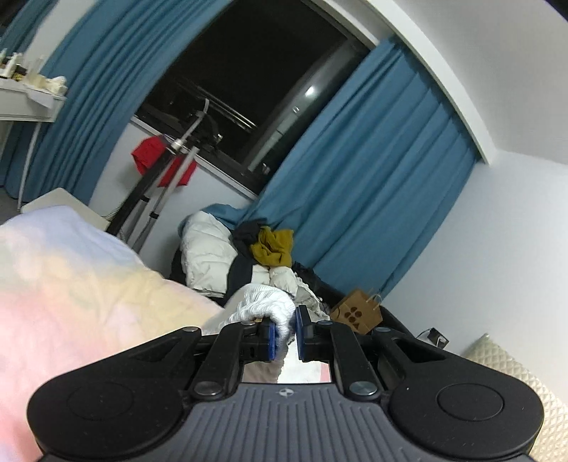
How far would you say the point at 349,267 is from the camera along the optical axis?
2.05 m

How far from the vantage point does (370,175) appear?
182.0 cm

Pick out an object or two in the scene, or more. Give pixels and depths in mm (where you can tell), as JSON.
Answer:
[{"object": "blue curtain", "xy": [373, 178], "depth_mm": 1855}, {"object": "cream sweater", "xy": [265, 307]}]

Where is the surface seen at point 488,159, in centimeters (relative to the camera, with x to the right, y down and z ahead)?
(200.9, -87.0, 195.0)

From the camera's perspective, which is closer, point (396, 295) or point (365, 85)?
point (365, 85)

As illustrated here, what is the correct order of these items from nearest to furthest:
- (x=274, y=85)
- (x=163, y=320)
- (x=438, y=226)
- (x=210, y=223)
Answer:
(x=163, y=320) → (x=210, y=223) → (x=274, y=85) → (x=438, y=226)

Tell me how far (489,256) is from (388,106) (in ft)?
4.68

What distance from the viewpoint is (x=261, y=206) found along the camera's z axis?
5.502 ft

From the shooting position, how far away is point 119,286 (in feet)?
1.56

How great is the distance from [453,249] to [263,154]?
1.77 meters

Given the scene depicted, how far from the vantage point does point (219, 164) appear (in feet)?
5.89

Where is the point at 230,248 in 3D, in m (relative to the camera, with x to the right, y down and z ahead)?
(-0.298, 0.013, 1.380)

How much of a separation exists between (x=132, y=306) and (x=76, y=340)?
0.574 feet

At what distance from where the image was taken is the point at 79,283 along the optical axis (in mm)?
387

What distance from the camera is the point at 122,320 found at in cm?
42.2

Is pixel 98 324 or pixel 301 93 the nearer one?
pixel 98 324

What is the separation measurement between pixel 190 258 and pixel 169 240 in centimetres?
69.7

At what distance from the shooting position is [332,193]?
1805 millimetres
